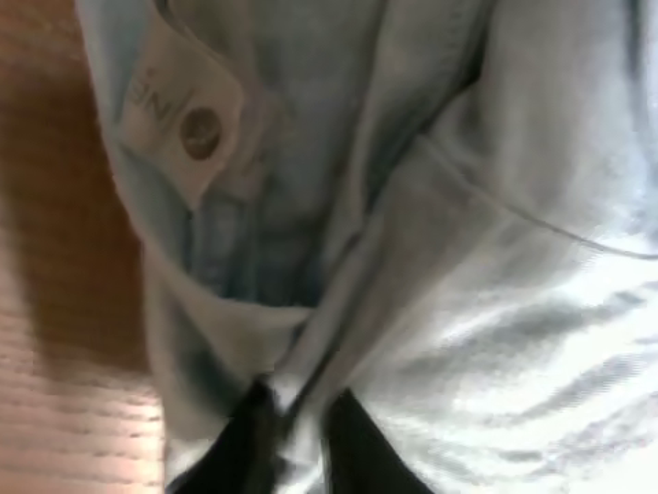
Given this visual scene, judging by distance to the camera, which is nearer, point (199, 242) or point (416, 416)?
point (199, 242)

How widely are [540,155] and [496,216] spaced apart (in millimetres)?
14

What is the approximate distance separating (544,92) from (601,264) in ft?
0.136

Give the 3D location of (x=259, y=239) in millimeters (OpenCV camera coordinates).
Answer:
(-13, -1, 81)

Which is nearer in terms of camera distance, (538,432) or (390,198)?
(390,198)

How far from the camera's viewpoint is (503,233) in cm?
9.2

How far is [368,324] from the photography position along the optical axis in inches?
3.62

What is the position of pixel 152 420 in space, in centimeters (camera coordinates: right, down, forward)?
(-3.7, 3.6, 9.0)

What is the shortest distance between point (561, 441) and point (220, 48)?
0.132 metres

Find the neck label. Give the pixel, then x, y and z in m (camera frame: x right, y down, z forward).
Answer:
[180,117], at (-0.024, -0.020, 0.069)

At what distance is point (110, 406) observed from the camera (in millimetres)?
86

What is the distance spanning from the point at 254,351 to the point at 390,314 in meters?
0.028

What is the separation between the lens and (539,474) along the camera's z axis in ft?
0.437

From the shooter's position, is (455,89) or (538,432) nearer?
(455,89)

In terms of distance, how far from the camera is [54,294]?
0.245 ft

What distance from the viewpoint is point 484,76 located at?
0.079m

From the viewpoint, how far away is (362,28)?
7.2cm

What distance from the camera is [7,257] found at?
0.230ft
